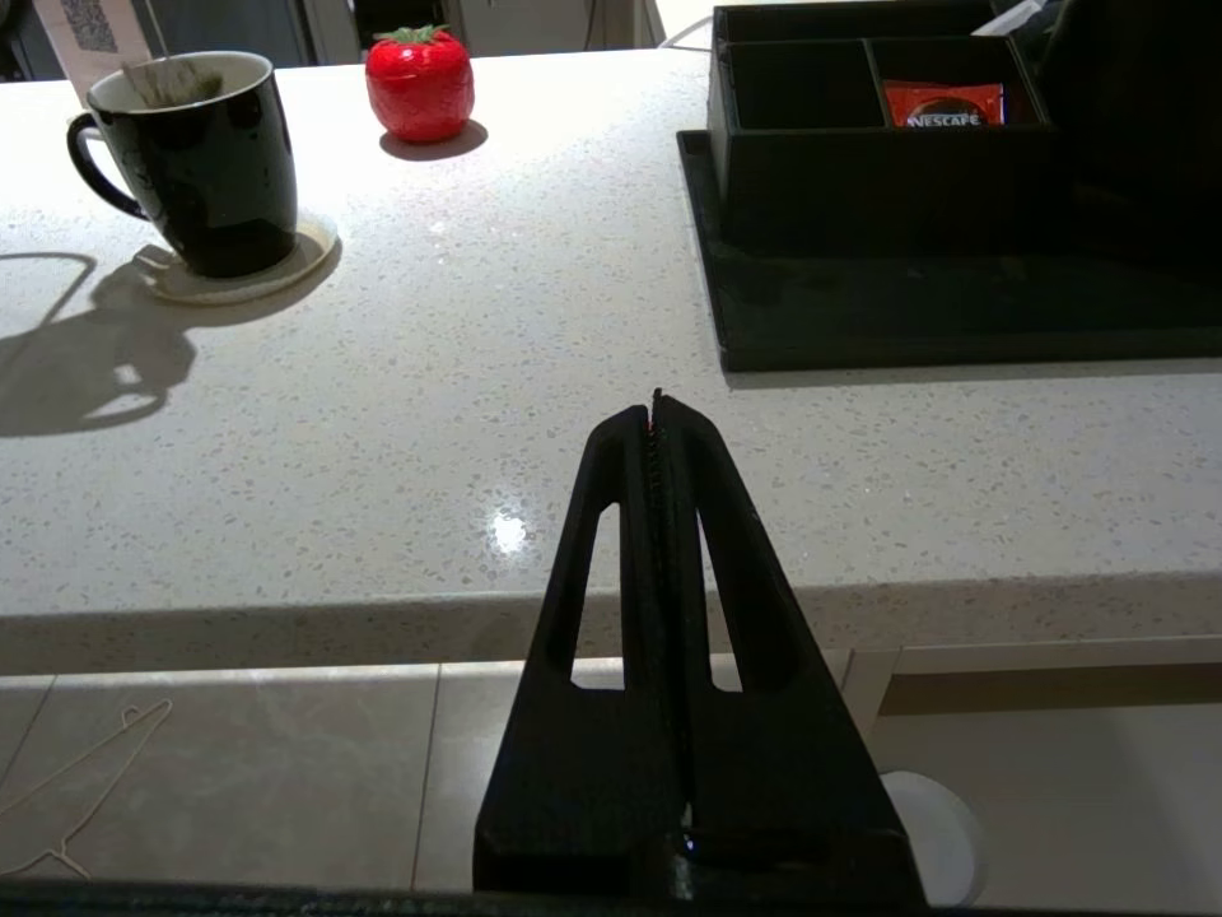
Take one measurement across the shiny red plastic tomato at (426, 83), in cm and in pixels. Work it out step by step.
Physical span ≈ 6.8 cm
Opposite edges: (370, 90), (471, 79)
Span in the image = √((471 − 370)² + (90 − 79)²) = 102 px
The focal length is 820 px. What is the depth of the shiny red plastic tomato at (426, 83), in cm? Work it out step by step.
Distance from the camera = focal length × physical span ÷ span in the image = 820 × 6.8 ÷ 102 = 54.7 cm
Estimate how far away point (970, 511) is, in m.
0.291
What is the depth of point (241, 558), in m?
0.294
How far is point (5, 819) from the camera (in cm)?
109.5
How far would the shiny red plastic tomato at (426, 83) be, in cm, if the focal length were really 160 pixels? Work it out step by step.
Distance from the camera = focal length × physical span ÷ span in the image = 160 × 6.8 ÷ 102 = 10.7 cm
